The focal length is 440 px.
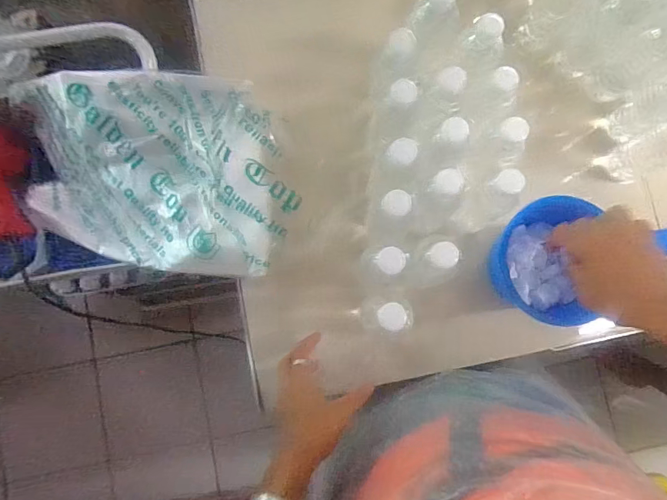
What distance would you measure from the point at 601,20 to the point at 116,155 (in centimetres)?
66.5

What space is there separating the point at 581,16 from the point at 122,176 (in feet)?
2.14

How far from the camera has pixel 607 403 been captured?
1292 millimetres

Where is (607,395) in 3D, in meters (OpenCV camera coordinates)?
(0.833, 0.441, 1.292)

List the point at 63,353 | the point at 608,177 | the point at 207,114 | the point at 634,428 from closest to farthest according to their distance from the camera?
1. the point at 207,114
2. the point at 608,177
3. the point at 63,353
4. the point at 634,428

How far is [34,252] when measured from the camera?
733mm

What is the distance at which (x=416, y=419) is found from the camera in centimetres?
48.5

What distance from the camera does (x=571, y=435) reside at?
0.41m

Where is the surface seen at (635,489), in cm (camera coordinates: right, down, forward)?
(23.6, 18.7, 33.0)

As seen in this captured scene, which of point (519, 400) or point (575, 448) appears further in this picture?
point (519, 400)

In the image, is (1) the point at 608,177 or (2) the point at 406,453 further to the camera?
(1) the point at 608,177

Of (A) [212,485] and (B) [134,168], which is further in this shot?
(A) [212,485]

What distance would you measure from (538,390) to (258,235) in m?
0.40

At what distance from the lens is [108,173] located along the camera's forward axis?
0.61 m

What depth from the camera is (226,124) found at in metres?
0.51

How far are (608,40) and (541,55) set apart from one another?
0.09m

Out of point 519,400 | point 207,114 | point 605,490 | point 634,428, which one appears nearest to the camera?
point 605,490

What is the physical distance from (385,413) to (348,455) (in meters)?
0.08

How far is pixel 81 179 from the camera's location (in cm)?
65.5

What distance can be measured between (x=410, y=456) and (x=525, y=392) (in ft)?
0.59

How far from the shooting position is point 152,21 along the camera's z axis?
869 mm

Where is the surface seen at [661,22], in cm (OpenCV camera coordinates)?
(39.5, -27.3, 50.6)

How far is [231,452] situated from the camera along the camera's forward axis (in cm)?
131.8
